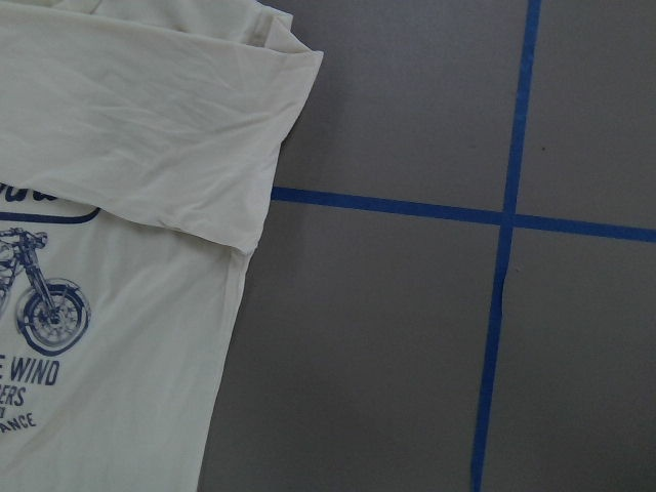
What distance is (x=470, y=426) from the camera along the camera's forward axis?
1.186ft

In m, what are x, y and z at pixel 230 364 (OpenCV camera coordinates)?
(-0.073, 0.089, 0.350)

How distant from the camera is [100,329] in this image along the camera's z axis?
0.340 metres

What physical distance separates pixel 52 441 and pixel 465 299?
317 mm

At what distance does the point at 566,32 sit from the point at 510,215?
14.8 cm

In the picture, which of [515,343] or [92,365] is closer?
[92,365]

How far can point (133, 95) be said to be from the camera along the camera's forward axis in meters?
0.338

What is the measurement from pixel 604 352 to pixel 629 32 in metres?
0.250

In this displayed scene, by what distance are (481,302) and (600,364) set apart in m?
0.106

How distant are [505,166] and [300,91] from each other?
16.4 centimetres

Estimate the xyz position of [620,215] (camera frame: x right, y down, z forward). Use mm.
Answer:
(226, -22, 368)

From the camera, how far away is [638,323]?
369 mm

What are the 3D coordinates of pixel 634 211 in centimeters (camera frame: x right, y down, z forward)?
(23.8, -2.6, 36.8)

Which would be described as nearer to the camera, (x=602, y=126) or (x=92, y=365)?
(x=92, y=365)

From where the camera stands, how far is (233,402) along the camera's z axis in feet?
1.149

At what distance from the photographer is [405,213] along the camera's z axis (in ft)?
1.171

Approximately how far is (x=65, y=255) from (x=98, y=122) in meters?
0.097

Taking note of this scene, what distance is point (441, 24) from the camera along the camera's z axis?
35.7 cm

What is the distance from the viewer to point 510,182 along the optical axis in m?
0.362

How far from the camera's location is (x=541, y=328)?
364mm
